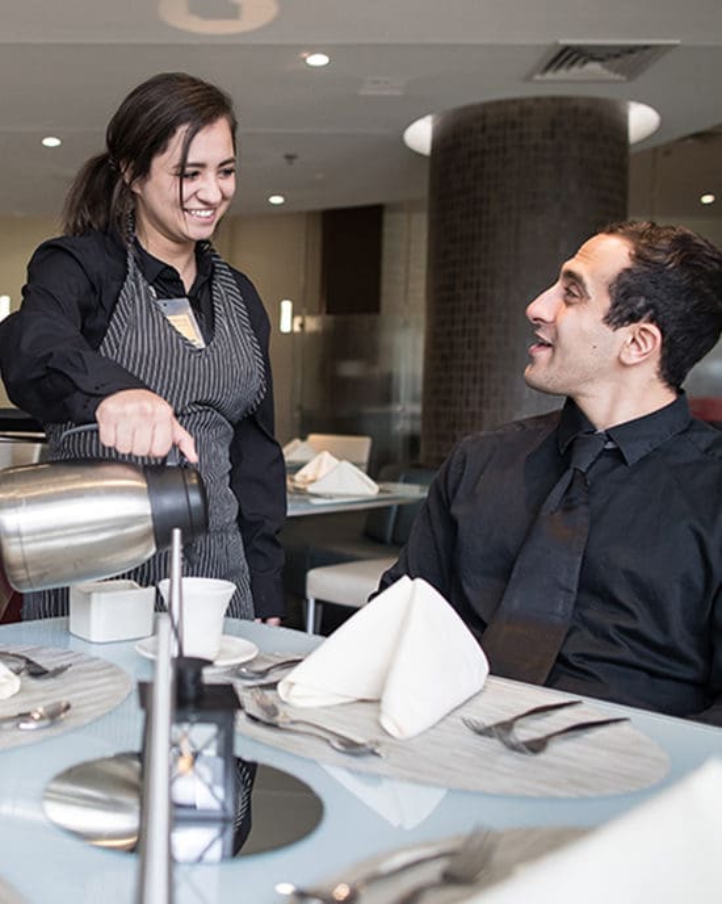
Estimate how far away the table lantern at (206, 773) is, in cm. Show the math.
Edge pixels: (201, 661), (200, 863)
Physical size ≈ 14.0 cm
Size in the image = √((201 - 200)² + (863 - 661)²) = 202 px
Focal length ≈ 1010 px
Distance = focal length × physical size / size in the image = 1010 × 14.0 / 202 = 70.0 cm
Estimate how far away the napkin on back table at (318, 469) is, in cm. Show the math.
Edge pixels: (294, 486), (332, 454)
Physical size ≈ 20.7 cm
Size in the image = √((332 - 294)² + (486 - 454)²) = 50 px
Distance = focal length × physical size / size in the image = 1010 × 20.7 / 50 = 418.1 cm
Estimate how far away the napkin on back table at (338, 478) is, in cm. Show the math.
Edge pixels: (306, 488), (379, 489)
Physical size ≈ 29.2 cm
Size in the image = √((379 - 306)² + (489 - 488)²) = 73 px
Distance = focal length × physical size / size in the image = 1010 × 29.2 / 73 = 404.0 cm
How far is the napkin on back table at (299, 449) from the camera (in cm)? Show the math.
Edge pixels: (282, 452), (315, 452)
Physical size ≈ 19.6 cm
Size in the image = 315 - 282 = 33 px
Distance = focal length × physical size / size in the image = 1010 × 19.6 / 33 = 599.9 cm
